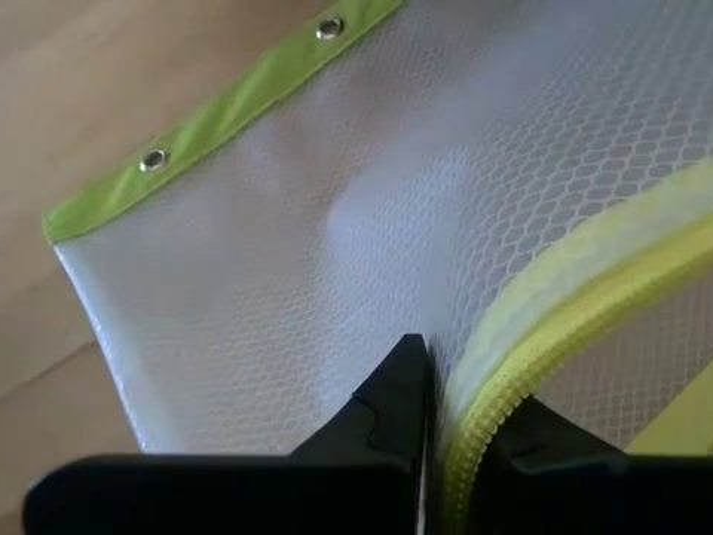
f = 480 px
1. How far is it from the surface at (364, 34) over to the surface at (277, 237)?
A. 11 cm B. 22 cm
A
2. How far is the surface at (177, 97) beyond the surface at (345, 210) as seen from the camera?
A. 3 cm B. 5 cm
B
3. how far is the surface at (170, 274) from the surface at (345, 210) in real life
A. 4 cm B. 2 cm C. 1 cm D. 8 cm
D
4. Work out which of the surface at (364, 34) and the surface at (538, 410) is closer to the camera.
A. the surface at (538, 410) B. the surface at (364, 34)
A
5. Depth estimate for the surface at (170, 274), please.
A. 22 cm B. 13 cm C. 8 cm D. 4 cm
A
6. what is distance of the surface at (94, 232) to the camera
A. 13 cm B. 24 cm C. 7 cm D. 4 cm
B
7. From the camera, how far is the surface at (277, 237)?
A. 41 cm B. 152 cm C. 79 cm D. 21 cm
D
